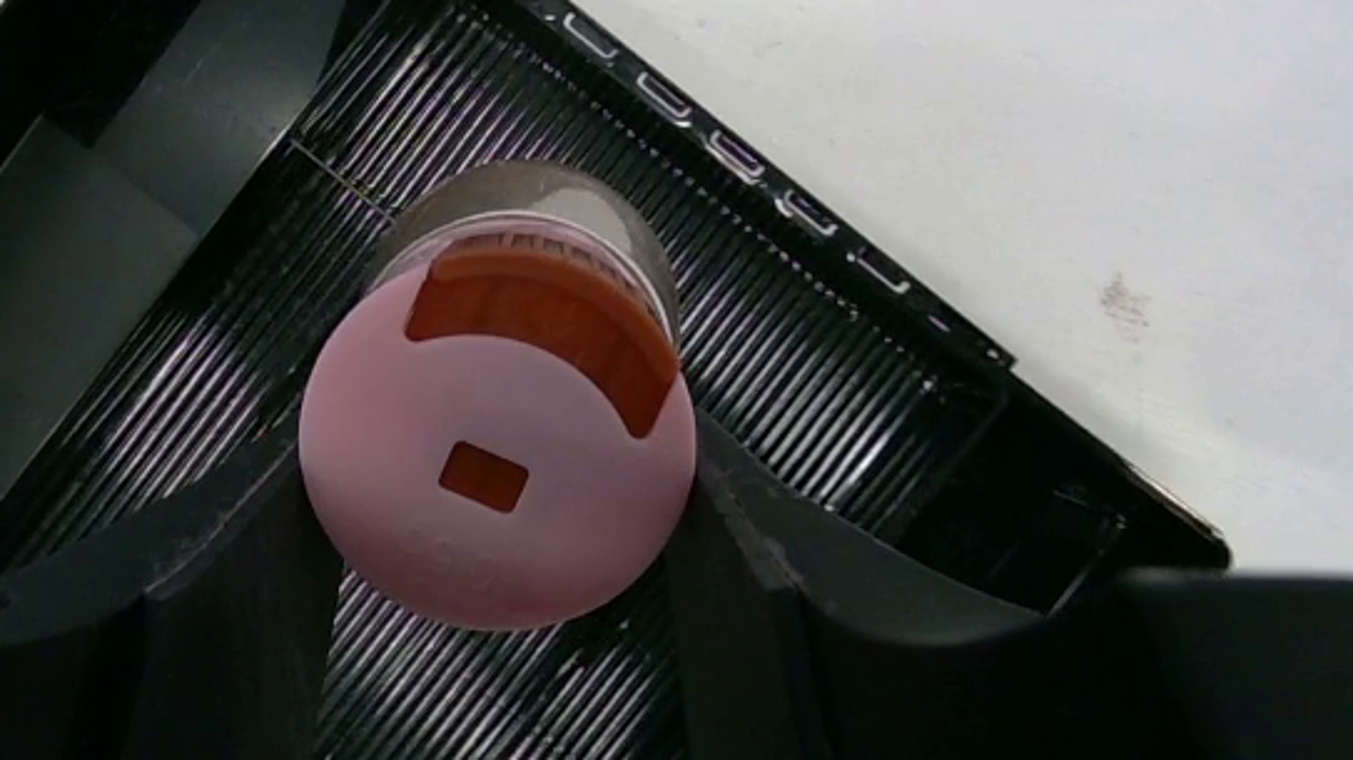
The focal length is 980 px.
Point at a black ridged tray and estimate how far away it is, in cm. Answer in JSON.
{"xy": [806, 300], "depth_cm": 32.0}
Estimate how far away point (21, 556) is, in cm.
31.0
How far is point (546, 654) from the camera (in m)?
0.316
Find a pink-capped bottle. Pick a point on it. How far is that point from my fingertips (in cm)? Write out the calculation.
Where the fingertips would meet: pixel (509, 426), depth: about 14.9 cm
Pink-capped bottle: pixel (499, 457), depth: about 11.2 cm
Forward = object depth - fingertip depth = 11.2 - 14.9 = -3.7 cm
Right of the fingertips: about 0.0 cm
Down from the fingertips: about -0.1 cm
Distance = sqrt(forward^2 + right^2 + down^2) = sqrt((-3.7)^2 + 0.0^2 + (-0.1)^2) = 3.7 cm
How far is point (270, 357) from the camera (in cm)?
31.1
